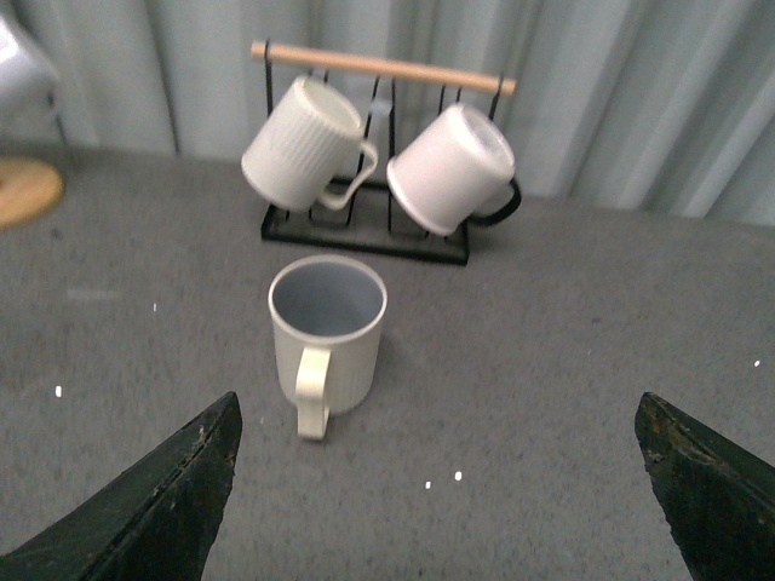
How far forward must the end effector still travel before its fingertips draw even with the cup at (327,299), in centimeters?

About 26.0 cm along the axis.

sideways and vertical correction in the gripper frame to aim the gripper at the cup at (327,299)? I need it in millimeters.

It's 58 mm left and 128 mm down in the gripper's frame.

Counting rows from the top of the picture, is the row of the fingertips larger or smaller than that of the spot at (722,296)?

The row number is larger for the fingertips.

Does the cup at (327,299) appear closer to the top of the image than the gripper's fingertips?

Yes.

